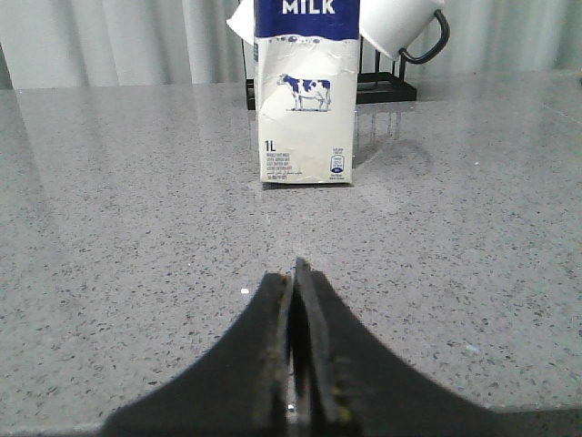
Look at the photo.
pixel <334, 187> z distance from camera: 36.4 cm.
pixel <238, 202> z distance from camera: 34.3 cm.
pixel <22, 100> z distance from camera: 65.8 cm.
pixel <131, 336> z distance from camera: 21.6 cm.
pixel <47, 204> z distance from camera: 35.1 cm.
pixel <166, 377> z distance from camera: 19.4 cm.
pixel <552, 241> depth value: 28.2 cm.
